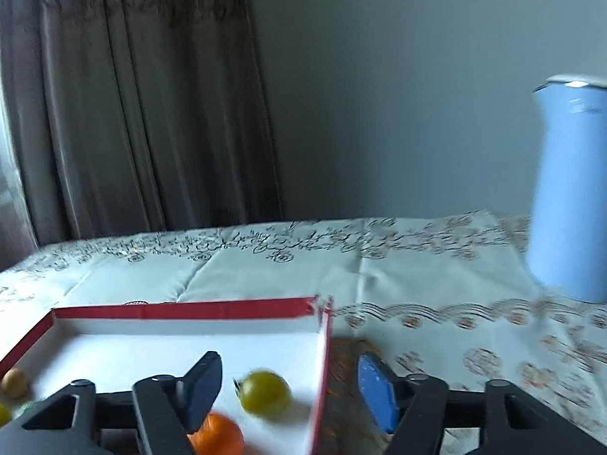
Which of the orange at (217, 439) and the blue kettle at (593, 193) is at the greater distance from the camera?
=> The blue kettle.
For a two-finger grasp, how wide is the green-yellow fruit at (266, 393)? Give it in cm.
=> Approx. 3.5 cm.
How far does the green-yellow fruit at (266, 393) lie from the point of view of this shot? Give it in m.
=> Approx. 0.239 m.
